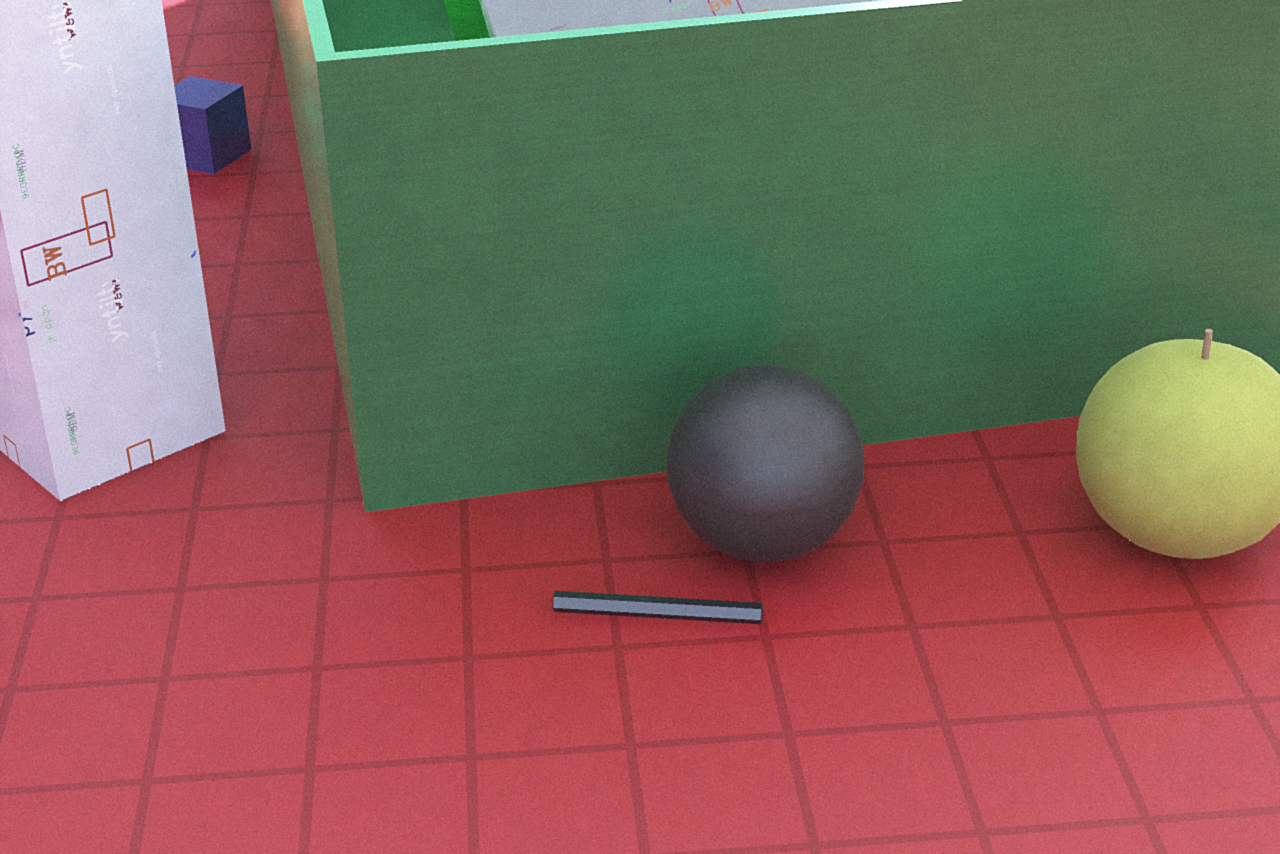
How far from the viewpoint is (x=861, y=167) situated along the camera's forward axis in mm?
685

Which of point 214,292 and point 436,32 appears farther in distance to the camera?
point 436,32

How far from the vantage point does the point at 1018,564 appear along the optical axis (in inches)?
26.76

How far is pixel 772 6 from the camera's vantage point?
68.3 cm

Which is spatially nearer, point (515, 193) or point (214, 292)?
point (515, 193)

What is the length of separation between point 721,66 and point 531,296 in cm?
10.1

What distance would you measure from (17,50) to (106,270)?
3.43 inches

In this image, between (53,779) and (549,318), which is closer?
(53,779)

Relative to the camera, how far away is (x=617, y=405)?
0.713 metres

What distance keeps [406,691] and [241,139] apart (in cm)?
43.1

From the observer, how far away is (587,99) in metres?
0.650

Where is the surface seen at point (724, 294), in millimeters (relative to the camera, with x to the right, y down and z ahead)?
(30, -46, 699)

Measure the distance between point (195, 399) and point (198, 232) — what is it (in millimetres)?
184

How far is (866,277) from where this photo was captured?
708 mm

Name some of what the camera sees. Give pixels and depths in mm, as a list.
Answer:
- ball [765,463]: 641 mm

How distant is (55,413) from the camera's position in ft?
2.315

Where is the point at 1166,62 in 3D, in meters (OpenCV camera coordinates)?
(0.182, -0.126, 0.689)

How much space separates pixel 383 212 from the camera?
655 millimetres
